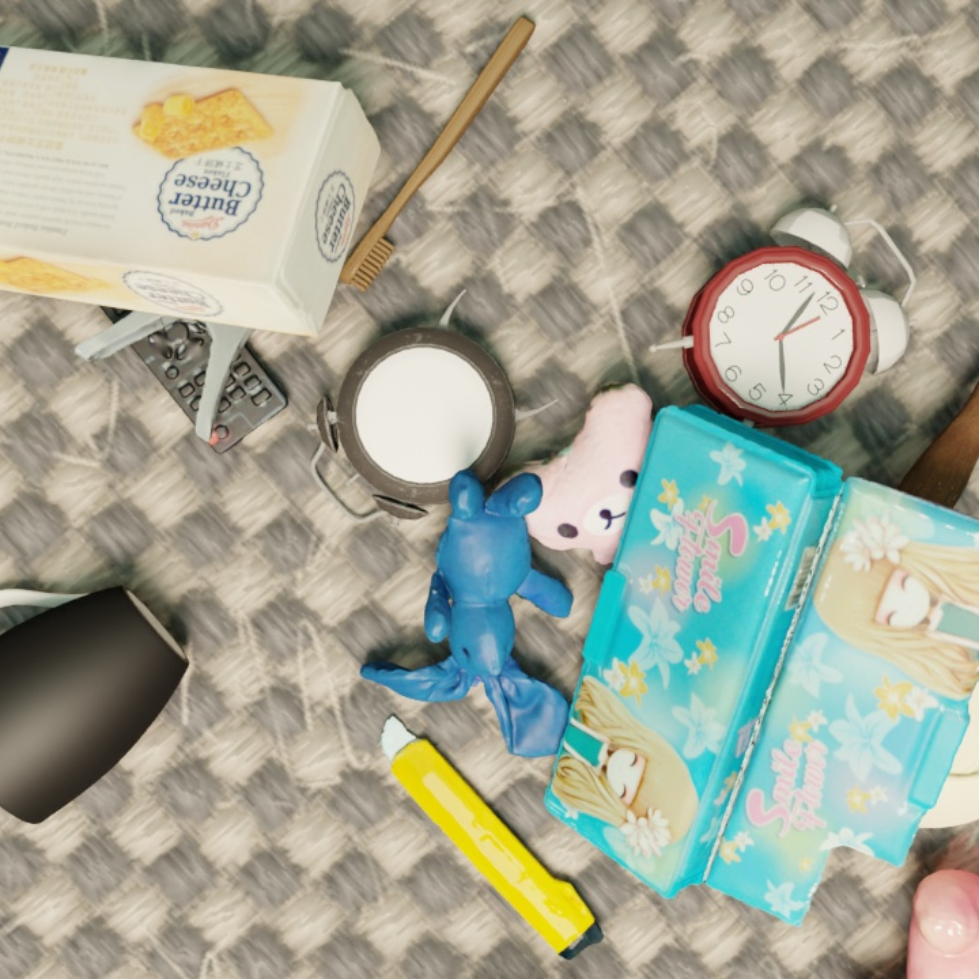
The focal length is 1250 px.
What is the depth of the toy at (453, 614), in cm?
62.0
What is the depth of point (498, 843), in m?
0.652
